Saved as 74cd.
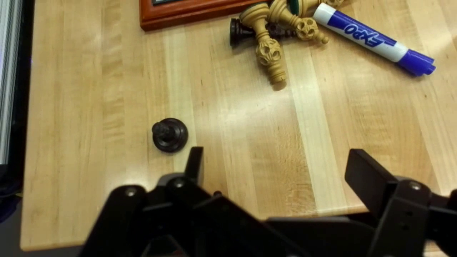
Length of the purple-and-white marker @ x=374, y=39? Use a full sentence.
The span of the purple-and-white marker @ x=374, y=39 along its longest direction is 12.2 cm.
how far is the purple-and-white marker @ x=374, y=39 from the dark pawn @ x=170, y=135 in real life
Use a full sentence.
distance from the dark pawn @ x=170, y=135 to the purple-and-white marker @ x=374, y=39 is roughly 21.6 cm
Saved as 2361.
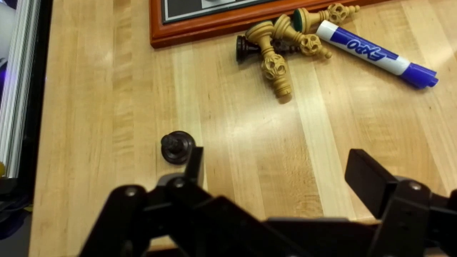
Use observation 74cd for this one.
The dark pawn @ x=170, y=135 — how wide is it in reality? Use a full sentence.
The physical width of the dark pawn @ x=170, y=135 comes out to 3.7 cm.
